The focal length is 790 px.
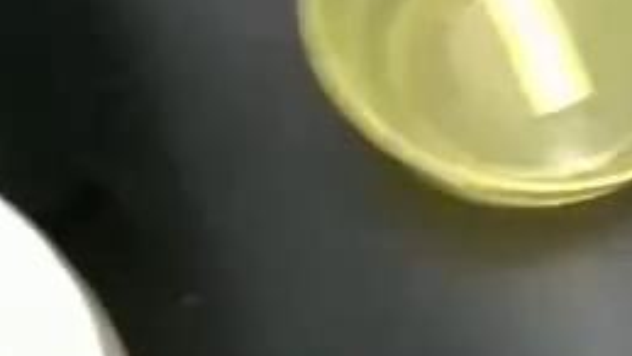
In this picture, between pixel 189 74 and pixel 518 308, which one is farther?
pixel 189 74

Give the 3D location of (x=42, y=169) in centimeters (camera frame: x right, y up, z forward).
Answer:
(-9.1, 0.3, 26.0)

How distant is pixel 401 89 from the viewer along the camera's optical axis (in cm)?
23.7

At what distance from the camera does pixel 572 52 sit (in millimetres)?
236

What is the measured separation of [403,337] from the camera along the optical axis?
0.22 m

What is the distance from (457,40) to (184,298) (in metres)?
0.11

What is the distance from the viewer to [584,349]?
0.21m

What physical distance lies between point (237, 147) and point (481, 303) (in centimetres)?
8.8

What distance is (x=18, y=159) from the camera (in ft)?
0.86

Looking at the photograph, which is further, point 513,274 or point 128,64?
point 128,64

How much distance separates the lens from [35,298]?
7.29 inches

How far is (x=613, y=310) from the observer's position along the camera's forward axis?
0.21 m

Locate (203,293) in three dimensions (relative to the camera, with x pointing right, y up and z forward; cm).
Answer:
(-3.4, -3.5, 23.5)

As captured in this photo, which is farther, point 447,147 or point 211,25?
point 211,25

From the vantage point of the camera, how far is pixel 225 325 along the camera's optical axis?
0.23 m

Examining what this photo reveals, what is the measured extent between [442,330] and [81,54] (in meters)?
0.15

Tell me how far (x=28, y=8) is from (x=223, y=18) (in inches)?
2.90

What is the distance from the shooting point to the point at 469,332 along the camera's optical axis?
0.22 meters

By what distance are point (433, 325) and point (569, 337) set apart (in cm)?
3.6

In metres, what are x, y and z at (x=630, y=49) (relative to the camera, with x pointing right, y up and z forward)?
(0.087, 0.035, 0.233)
